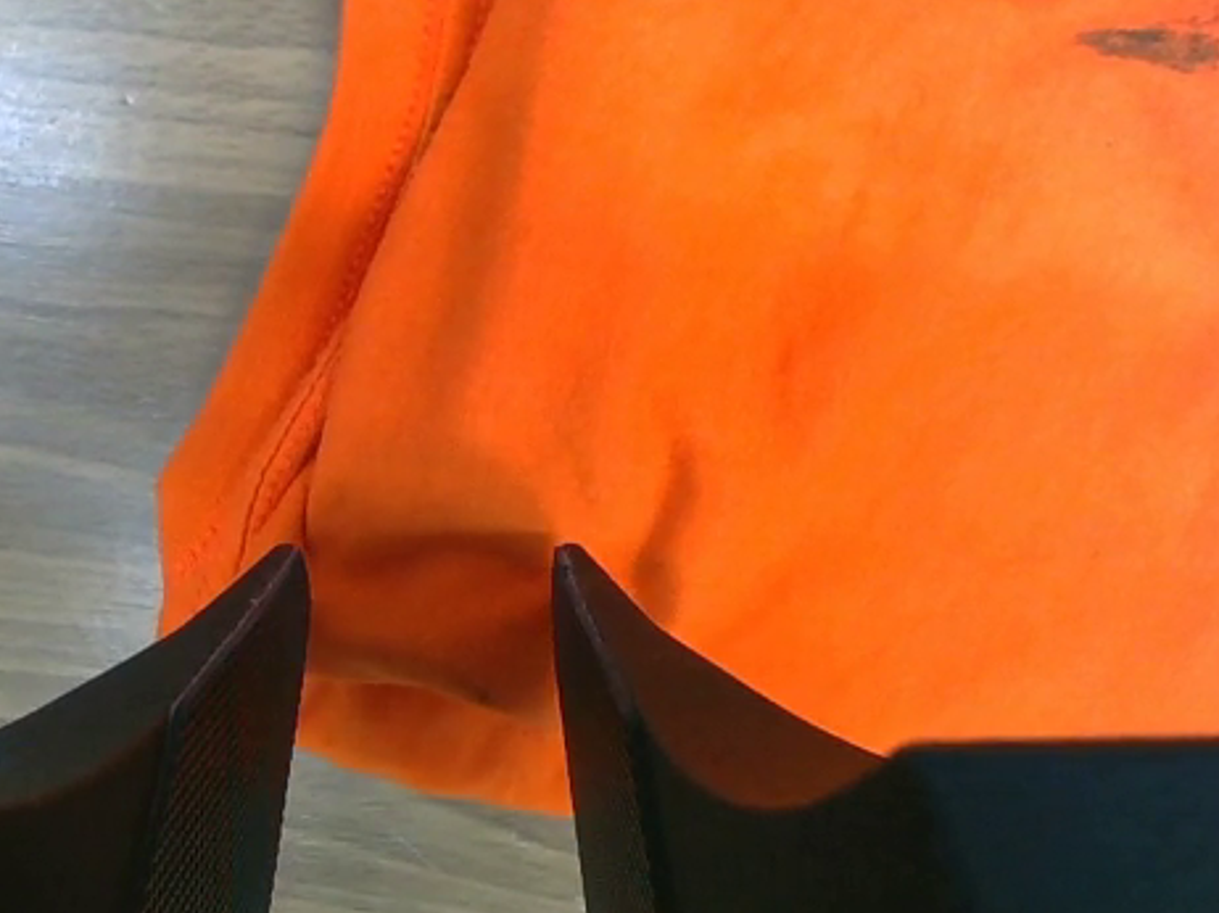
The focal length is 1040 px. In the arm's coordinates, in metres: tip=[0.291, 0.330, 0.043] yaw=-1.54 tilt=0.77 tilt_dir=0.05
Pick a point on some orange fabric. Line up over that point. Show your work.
Orange fabric: at (795, 225)
Spot straight below the gripper: (426, 563)
Offset right in the image ≈ 0.057 m
Offset up in the image ≈ 0.050 m
Image right, in the arm's axes = (cos(yaw), sin(yaw)) = (cos(-1.54), sin(-1.54)) = (0.031, -1.000)
Image up, in the arm's axes = (-sin(yaw), cos(yaw)) = (1.000, 0.031)
Move = offset right * image right + offset up * image up = 0.057 * (0.031, -1.000) + 0.050 * (1.000, 0.031) = (0.052, -0.055) m
New position = tip + move = (0.291, 0.330) + (0.052, -0.055) = (0.343, 0.275) m
Distance to move = sqrt(0.052^2 + (-0.055)^2) = 0.076 m
Already lined up (within 0.02 m)? 0.076 >= 0.02, so no
